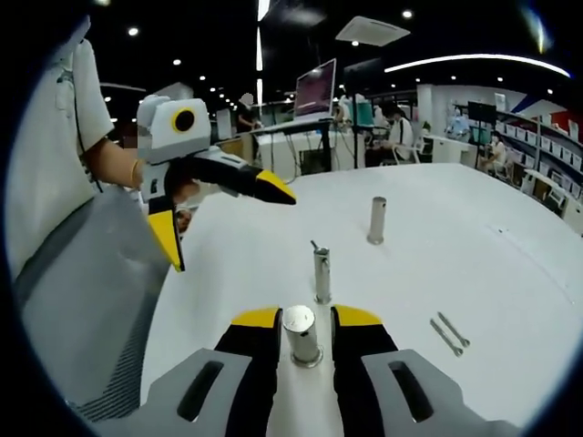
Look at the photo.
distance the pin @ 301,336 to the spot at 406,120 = 2.36 m
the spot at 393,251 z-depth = 0.24 m
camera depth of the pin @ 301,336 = 0.10 m
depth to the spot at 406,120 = 1.73 m
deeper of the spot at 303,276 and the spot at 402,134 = the spot at 402,134
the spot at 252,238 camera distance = 0.30 m
